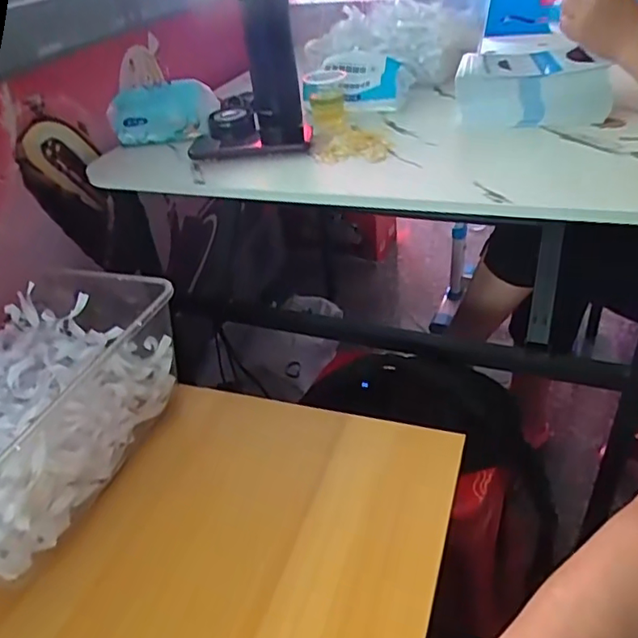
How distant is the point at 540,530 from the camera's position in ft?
2.47

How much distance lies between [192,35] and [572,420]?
1.16 m

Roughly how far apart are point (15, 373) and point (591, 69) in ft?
2.50

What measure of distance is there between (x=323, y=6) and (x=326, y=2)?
11 mm

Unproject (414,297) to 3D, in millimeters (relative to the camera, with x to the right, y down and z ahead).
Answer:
(294, -67, 1734)

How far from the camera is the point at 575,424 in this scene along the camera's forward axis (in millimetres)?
1334

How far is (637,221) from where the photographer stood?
1.788 feet

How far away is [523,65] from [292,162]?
32.7cm

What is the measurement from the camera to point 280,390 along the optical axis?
1288 mm

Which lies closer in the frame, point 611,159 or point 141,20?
point 611,159

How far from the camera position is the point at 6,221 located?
27.75 inches

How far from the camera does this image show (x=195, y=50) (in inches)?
34.44

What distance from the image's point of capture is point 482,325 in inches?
51.27

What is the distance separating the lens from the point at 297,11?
3.069 feet

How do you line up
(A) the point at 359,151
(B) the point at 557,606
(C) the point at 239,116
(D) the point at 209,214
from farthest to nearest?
1. (D) the point at 209,214
2. (C) the point at 239,116
3. (A) the point at 359,151
4. (B) the point at 557,606

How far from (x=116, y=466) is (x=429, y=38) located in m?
0.78

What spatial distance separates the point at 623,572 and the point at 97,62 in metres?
0.88

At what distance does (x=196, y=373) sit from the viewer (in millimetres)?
1029

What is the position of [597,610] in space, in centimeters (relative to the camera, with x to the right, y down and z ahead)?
(16.1, 16.8, 32.6)

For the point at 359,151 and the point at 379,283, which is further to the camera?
the point at 379,283

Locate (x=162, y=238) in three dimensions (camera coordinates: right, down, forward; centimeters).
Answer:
(-29.3, -15.2, 104.9)

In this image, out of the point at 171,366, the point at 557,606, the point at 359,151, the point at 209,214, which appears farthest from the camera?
the point at 209,214

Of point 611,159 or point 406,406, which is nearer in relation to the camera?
point 611,159
